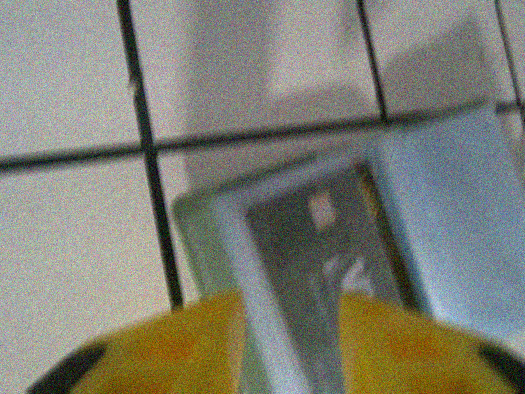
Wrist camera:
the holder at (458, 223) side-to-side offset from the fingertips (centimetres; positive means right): +7.1
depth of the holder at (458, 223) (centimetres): 14.9
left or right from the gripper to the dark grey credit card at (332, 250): right
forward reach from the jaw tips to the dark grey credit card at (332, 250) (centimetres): 3.3
